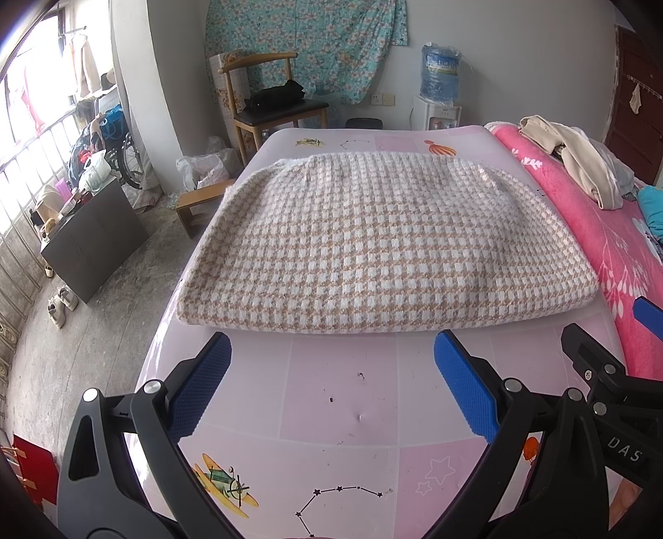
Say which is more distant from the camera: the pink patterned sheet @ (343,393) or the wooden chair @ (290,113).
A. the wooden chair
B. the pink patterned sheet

A.

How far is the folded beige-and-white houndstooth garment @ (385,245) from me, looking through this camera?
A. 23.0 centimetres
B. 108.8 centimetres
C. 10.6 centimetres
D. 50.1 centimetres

A.

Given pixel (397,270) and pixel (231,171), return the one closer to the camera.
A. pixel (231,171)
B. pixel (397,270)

B.

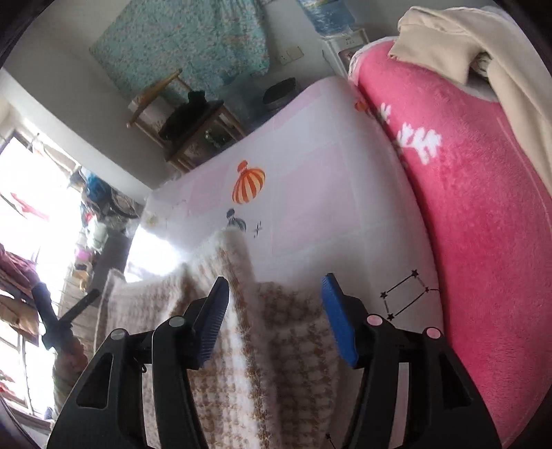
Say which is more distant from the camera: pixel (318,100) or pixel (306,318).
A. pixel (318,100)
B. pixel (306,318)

A.

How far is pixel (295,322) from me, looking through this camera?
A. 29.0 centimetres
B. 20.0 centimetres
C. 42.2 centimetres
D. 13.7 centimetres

D.

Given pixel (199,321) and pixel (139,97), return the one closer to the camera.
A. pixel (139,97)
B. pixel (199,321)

B.

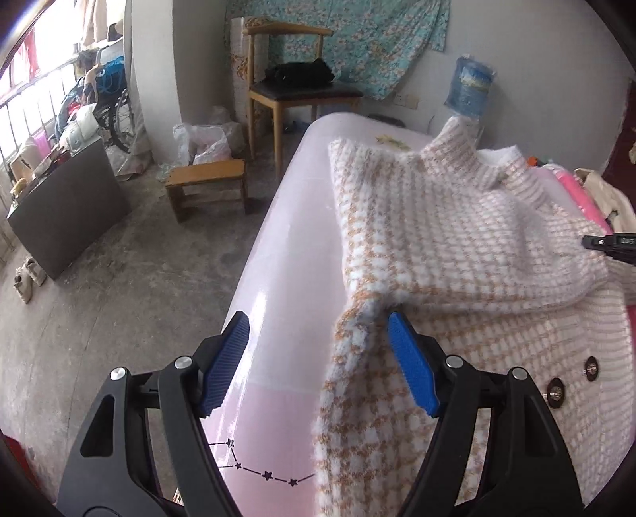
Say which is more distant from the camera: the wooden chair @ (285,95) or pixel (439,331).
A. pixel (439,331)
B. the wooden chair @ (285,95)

B.

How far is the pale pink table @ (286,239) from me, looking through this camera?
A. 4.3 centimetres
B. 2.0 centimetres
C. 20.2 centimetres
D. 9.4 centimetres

C.

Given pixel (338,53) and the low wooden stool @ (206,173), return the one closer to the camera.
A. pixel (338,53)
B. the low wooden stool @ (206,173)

B.

